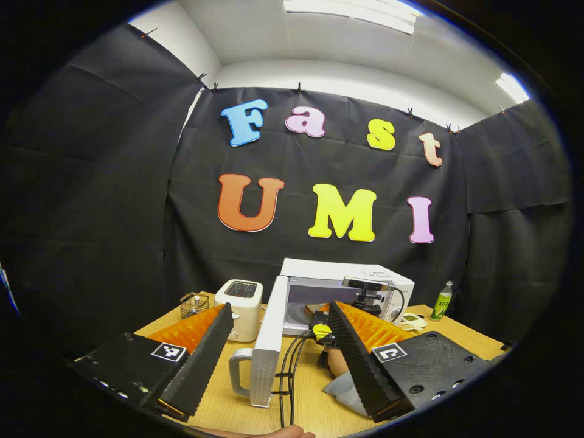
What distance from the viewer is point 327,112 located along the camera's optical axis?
955mm

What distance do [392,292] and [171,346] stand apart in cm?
55.3

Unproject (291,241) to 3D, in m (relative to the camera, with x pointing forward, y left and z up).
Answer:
(0.877, 0.001, -0.114)

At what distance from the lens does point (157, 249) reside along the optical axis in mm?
734

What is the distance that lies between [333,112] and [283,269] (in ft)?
3.278

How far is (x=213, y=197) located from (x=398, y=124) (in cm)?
120.1

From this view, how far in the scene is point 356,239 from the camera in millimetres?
904

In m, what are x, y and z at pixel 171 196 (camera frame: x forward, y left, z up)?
(0.804, 0.576, 0.124)

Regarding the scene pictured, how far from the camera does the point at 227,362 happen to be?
32.3 centimetres

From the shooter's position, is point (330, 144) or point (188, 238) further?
point (330, 144)

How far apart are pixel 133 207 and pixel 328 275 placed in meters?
0.793

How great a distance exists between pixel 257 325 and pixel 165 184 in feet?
2.555

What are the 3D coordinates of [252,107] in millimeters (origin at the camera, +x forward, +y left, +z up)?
(911, 217, 708)

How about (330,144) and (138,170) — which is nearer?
(138,170)

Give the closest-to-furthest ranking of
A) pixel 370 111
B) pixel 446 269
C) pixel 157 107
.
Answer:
1. pixel 157 107
2. pixel 446 269
3. pixel 370 111

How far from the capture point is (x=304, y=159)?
925 millimetres

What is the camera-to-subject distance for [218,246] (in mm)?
829

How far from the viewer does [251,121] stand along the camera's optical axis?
2.980ft

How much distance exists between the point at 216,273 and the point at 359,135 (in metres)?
1.108

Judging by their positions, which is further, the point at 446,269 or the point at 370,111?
the point at 370,111

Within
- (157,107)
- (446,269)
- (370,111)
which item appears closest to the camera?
(157,107)

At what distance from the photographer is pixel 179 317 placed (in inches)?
18.82

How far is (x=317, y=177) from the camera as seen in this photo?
0.928m
